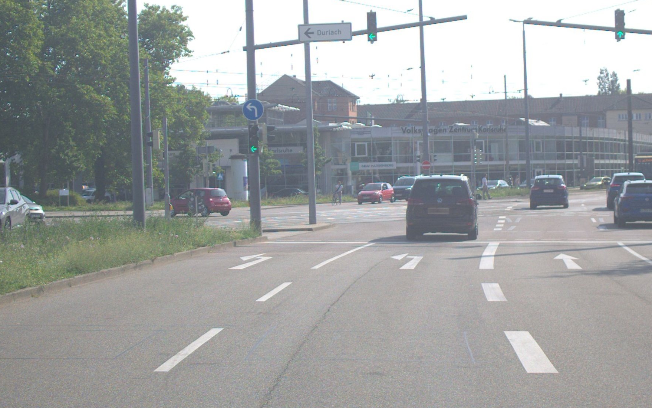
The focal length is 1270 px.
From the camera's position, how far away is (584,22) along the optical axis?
35478 mm

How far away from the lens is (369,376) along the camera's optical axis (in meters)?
10.1

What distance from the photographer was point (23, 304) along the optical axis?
15.9m

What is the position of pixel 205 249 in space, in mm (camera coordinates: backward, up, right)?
(-26465, -936, -2511)

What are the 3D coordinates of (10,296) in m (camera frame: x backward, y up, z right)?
(-15.42, -1.12, -3.83)

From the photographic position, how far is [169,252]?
77.5 ft

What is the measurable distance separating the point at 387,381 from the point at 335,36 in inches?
1032

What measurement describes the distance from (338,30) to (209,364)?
2541 cm

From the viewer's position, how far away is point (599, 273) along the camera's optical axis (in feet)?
69.5

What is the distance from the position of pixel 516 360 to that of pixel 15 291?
7.58 meters

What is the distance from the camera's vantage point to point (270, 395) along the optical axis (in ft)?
30.2

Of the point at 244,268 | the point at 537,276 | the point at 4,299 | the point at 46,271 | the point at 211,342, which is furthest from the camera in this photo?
the point at 244,268

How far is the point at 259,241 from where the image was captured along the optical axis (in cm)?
3159

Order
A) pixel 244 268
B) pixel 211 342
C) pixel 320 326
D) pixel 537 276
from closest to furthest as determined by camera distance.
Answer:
pixel 211 342
pixel 320 326
pixel 537 276
pixel 244 268

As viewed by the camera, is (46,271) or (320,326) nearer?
(320,326)

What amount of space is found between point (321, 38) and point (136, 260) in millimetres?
15332

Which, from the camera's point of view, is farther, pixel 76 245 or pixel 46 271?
pixel 76 245

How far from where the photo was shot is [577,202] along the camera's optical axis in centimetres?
5934

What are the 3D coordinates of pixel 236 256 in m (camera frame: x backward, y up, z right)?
(-25.65, -1.06, -1.80)

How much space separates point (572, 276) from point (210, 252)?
8878 millimetres

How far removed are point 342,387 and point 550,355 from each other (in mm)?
2653

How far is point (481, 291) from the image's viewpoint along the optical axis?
17.8 meters

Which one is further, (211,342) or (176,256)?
(176,256)
